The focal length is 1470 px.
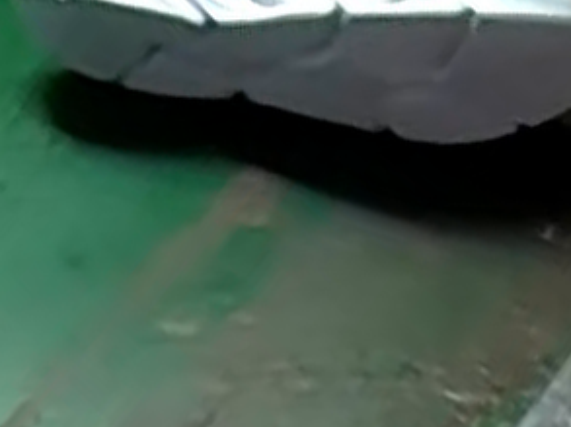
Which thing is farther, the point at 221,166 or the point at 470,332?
the point at 221,166

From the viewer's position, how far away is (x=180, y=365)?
504mm

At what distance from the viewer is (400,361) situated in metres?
0.50

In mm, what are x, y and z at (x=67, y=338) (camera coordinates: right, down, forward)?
(-75, 42, 516)

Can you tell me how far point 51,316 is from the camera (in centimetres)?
52.4

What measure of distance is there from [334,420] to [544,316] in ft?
0.27

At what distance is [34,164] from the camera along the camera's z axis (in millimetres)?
578

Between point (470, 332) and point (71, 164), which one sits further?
point (71, 164)

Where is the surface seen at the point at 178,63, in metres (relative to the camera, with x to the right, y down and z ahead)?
(-0.042, -0.059, 0.580)

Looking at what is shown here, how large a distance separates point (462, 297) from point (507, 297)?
1.6 cm

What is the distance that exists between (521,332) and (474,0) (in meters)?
0.12

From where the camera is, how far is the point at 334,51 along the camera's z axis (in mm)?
537

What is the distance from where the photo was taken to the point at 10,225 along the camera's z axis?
556 mm

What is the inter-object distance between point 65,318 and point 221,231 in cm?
6.6

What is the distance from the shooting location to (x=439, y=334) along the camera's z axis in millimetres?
507

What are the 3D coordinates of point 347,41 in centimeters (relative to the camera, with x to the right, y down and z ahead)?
(2.2, -6.2, 52.9)

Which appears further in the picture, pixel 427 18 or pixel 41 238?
pixel 41 238

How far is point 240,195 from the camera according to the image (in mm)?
561

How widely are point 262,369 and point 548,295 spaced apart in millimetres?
104

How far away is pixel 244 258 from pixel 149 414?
74 millimetres

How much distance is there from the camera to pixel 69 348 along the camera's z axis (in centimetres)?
51.2
